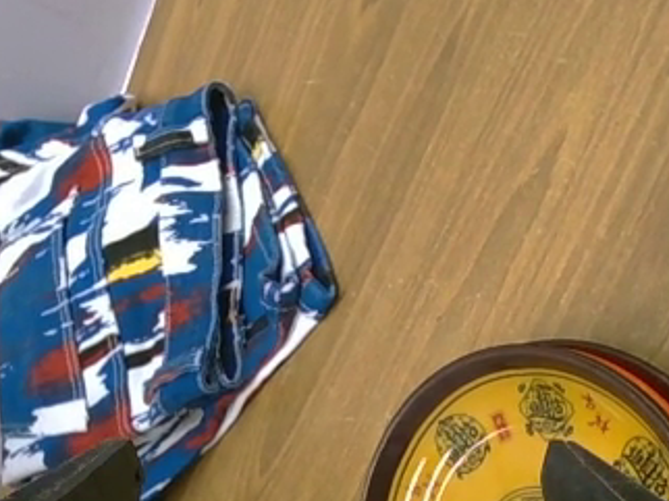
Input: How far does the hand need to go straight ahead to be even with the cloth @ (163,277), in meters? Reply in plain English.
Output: The forward distance from the fingertips along the gripper's pointing direction to the cloth @ (163,277) is 0.25 m.
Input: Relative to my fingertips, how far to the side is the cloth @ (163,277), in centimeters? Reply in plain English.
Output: Laterally, the cloth @ (163,277) lies away from the gripper tips by 11 cm to the left.
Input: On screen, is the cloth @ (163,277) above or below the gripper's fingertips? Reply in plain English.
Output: In the picture, the cloth @ (163,277) is above the gripper's fingertips.
